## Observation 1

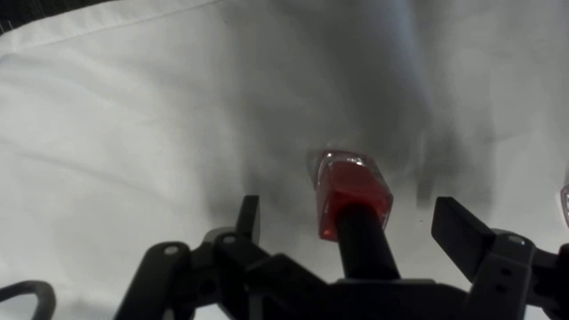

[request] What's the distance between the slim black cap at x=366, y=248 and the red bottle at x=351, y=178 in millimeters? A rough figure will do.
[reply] 40 mm.
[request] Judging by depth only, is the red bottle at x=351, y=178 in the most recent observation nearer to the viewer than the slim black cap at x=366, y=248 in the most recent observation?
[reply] No.
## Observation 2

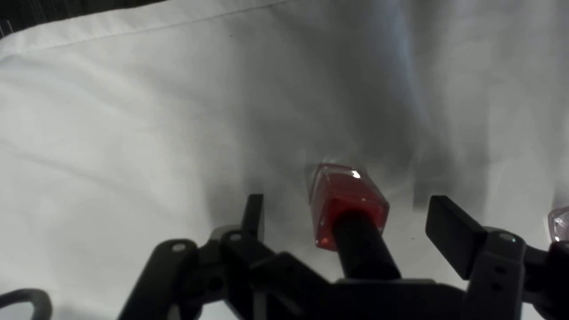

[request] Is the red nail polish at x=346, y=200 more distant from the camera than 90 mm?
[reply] Yes.
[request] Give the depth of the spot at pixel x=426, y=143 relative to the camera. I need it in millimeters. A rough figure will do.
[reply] 168 mm.
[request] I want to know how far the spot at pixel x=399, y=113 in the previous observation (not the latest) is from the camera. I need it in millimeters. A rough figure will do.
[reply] 163 mm.
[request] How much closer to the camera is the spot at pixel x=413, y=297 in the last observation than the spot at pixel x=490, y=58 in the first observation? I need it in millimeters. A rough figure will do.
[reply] 63 mm.
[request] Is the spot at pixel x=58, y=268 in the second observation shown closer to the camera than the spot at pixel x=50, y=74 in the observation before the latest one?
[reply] No.
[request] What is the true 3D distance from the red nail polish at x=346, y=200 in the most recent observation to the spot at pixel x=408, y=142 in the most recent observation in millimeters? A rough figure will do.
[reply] 57 mm.
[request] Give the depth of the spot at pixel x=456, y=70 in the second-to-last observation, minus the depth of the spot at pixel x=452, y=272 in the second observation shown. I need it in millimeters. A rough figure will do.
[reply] -35 mm.
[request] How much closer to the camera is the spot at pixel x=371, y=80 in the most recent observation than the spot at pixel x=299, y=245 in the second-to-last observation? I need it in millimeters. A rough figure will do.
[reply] 29 mm.
